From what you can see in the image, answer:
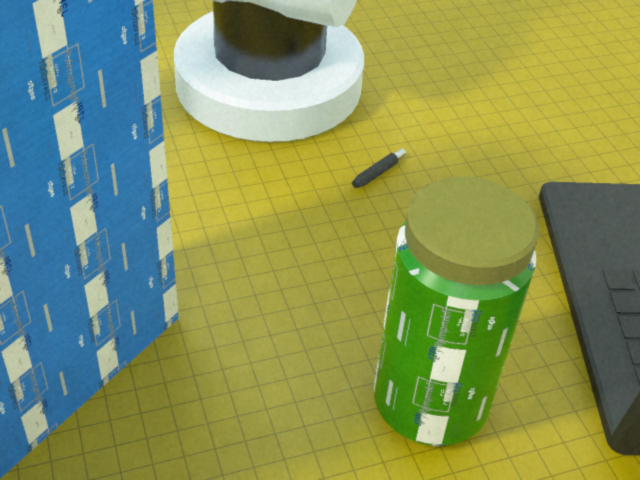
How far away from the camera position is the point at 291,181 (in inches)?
24.99

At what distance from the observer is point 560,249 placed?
0.586m

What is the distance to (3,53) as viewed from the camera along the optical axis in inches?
13.36

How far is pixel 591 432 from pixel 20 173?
324 millimetres

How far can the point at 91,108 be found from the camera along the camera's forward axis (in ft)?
1.292

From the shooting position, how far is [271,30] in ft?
2.063

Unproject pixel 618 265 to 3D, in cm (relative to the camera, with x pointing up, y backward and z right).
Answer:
(-1.6, -57.7, 18.6)

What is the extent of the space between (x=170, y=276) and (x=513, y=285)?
0.197 m

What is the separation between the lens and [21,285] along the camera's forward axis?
408mm

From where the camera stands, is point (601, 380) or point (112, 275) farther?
point (601, 380)

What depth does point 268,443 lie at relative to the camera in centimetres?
48.5

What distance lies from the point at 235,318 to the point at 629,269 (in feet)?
0.803

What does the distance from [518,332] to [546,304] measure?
3.1cm

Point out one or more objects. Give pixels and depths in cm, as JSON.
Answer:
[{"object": "jar", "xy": [453, 307], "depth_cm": 40.8}]

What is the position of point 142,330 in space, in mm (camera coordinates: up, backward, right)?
(-50, -513, -98)

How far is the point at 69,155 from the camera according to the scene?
39.6 cm

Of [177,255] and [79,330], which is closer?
[79,330]

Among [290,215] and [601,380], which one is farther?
[290,215]
